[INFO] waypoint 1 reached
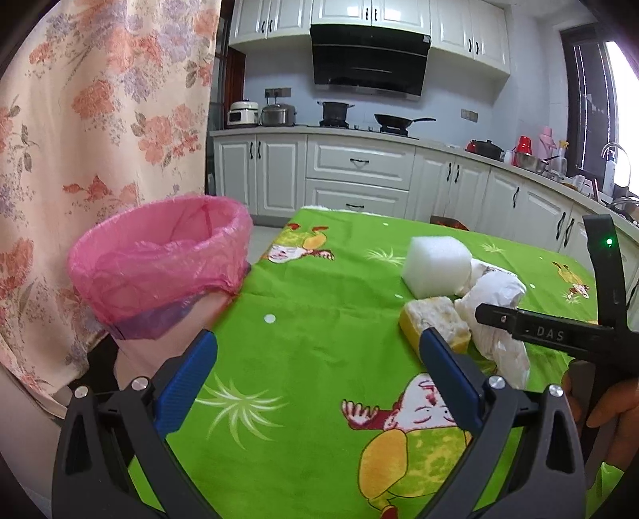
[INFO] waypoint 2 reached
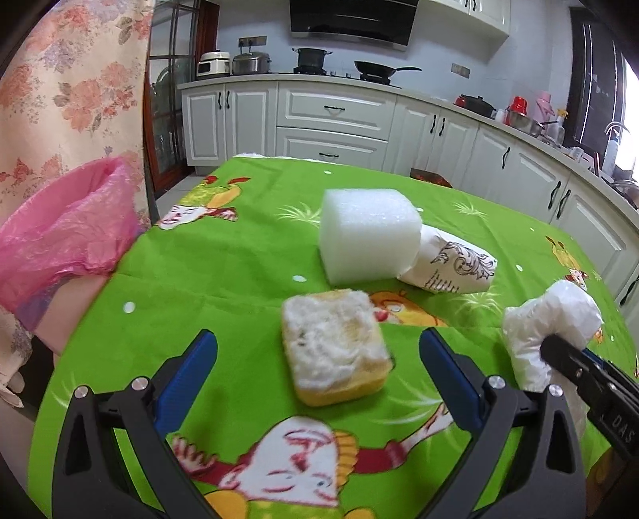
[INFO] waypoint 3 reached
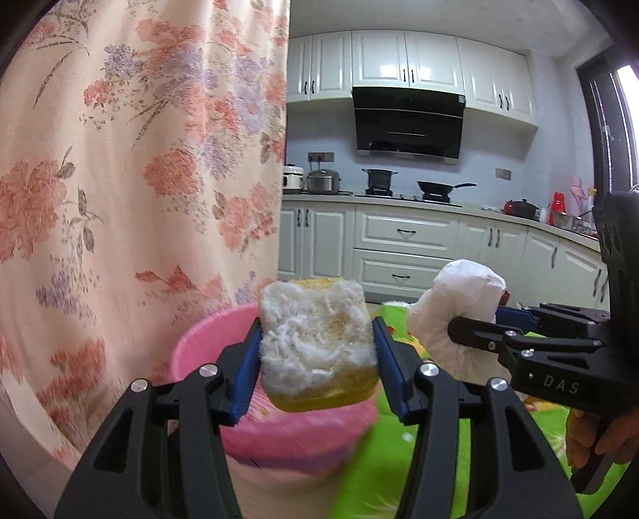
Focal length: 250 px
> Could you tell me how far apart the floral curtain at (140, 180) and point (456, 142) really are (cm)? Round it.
214 cm.
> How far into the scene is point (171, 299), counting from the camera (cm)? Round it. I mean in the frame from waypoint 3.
32 cm.
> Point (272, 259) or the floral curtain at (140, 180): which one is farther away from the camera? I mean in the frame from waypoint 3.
Point (272, 259).
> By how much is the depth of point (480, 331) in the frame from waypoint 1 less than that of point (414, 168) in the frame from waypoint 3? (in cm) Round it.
176 cm.
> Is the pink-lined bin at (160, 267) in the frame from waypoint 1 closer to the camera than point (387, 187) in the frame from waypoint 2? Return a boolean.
True
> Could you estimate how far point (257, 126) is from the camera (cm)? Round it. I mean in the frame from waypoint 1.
172 cm.
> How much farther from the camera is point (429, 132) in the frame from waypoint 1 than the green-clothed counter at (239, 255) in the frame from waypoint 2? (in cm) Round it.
157 cm.
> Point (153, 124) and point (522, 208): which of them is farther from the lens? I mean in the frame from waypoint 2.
Point (153, 124).
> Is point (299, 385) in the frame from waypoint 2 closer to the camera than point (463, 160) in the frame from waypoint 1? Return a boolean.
True
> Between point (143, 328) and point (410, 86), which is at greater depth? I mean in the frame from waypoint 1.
Point (410, 86).
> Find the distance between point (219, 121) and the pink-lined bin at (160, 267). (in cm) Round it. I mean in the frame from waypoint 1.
231 cm.
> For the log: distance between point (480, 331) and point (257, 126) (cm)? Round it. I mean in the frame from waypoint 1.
203 cm.
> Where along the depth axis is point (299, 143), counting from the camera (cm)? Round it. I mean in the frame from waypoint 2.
149 cm.
